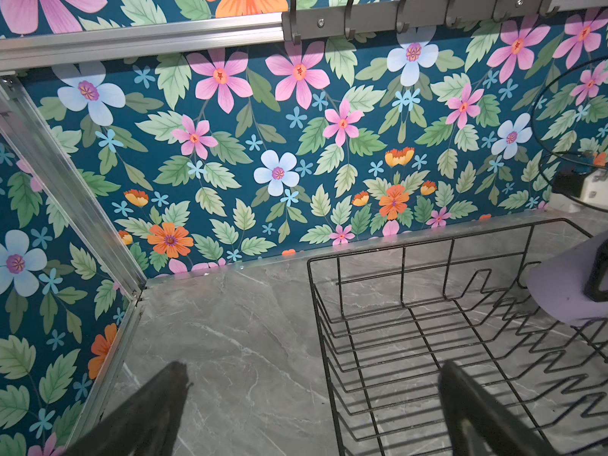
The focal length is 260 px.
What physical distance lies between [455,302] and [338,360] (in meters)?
0.223

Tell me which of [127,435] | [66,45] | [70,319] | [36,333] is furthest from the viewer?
[70,319]

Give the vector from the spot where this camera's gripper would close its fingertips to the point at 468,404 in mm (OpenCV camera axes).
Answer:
(46, -3, -21)

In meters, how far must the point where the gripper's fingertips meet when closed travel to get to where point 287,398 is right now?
0.322

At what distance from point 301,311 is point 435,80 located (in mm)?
459

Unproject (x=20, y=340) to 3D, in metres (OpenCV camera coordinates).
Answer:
(-0.390, 0.145, 0.362)

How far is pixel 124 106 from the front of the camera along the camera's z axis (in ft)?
1.340

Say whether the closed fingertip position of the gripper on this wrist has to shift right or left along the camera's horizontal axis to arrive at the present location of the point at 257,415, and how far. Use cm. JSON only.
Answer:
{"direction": "left", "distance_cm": 6.6}

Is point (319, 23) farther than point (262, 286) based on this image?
No

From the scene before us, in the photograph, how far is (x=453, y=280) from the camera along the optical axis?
1.583 ft

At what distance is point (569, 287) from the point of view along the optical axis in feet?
1.014

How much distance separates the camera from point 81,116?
1.340ft

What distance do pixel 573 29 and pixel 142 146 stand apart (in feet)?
2.510

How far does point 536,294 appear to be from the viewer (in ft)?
1.140

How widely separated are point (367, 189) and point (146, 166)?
1.391ft

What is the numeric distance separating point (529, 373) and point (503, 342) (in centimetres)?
4.5

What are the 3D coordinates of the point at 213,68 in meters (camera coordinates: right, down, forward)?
(-0.137, -0.227, 0.396)

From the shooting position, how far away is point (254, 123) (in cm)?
44.8

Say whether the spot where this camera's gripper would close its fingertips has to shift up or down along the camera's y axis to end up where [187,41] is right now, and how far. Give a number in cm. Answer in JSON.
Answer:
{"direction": "up", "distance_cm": 28.6}

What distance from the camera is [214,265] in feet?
1.973

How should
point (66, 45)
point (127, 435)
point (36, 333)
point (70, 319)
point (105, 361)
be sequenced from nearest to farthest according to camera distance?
point (127, 435) < point (66, 45) < point (36, 333) < point (70, 319) < point (105, 361)

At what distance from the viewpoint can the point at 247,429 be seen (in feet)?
1.110

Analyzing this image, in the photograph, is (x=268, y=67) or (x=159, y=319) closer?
(x=268, y=67)

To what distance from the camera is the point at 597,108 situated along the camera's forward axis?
51.4 cm

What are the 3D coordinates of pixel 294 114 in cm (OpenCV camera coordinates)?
(-1.7, -18.5, 44.9)

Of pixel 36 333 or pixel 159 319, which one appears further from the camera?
pixel 159 319

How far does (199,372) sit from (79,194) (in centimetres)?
35.3
